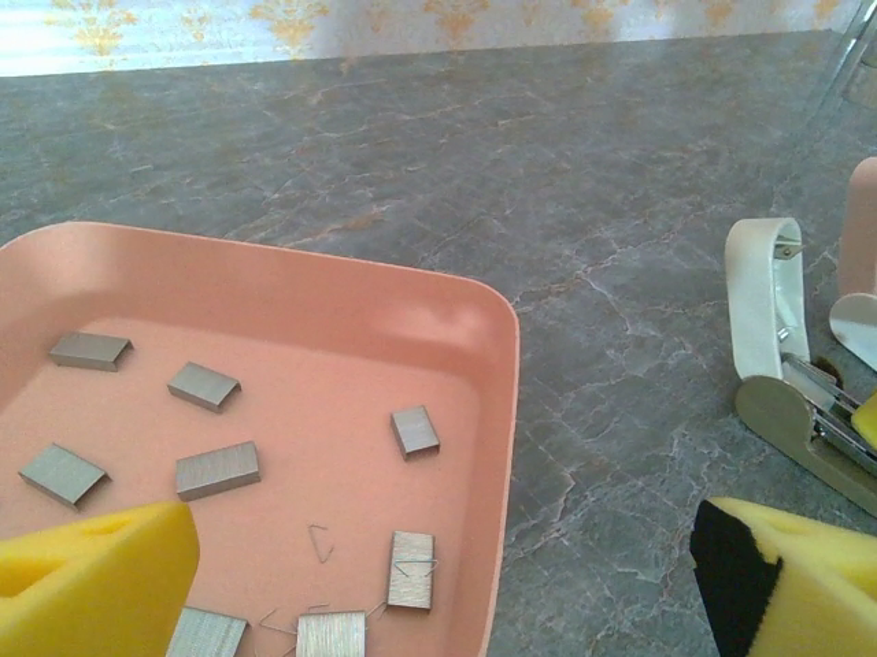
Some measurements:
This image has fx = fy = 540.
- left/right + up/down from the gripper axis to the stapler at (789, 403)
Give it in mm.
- 121 millimeters right and 31 millimeters down.
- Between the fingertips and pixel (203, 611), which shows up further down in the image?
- Pixel (203, 611).
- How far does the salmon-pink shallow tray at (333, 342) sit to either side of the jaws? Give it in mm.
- 41 millimeters left.
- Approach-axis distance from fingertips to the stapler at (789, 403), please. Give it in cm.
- About 8.8 centimeters.
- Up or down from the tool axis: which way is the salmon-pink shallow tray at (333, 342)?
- Down.
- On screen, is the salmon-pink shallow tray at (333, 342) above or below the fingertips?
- Above.
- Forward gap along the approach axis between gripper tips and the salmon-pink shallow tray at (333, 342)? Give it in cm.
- About 11.8 centimeters.
